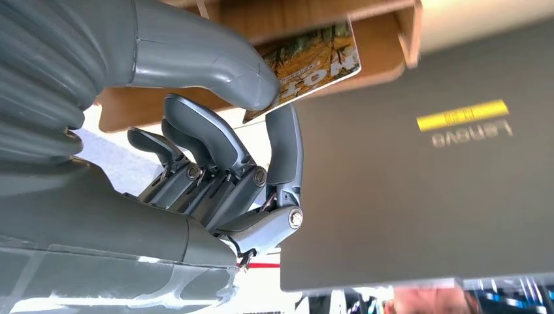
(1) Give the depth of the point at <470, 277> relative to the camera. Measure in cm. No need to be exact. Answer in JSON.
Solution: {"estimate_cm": 18}
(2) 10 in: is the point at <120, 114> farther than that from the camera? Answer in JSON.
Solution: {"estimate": false}
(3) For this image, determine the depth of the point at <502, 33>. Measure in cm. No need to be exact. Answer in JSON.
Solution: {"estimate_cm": 29}
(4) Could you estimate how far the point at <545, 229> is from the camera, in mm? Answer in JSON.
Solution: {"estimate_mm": 179}
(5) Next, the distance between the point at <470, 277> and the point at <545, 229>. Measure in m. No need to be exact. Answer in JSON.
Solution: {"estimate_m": 0.06}
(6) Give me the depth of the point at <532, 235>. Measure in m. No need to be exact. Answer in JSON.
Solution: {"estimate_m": 0.18}
